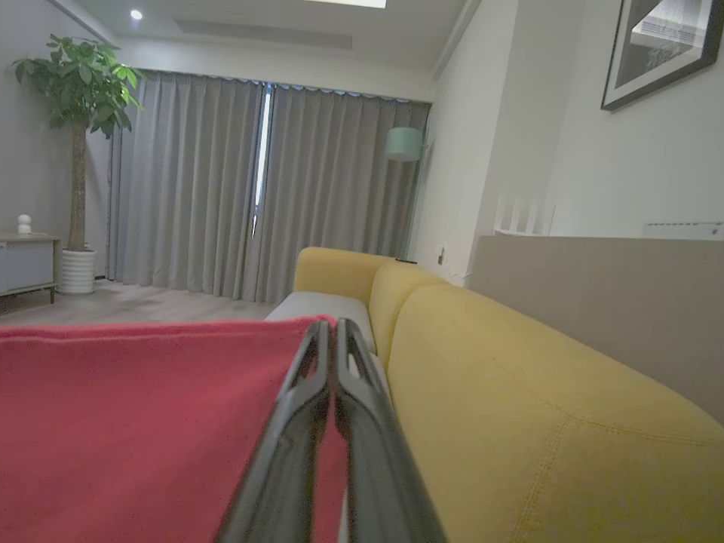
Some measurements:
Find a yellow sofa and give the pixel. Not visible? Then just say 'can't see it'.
(525, 391)
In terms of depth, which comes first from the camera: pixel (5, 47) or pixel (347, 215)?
Pixel (5, 47)
